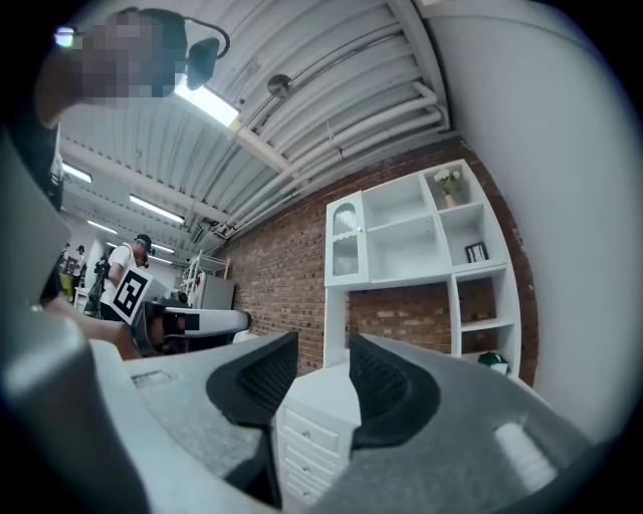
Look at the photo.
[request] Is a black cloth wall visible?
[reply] No.
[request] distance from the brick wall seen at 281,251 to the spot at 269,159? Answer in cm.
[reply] 118 cm.
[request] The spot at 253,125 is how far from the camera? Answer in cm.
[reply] 135 cm.
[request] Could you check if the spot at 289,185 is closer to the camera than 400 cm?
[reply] Yes.
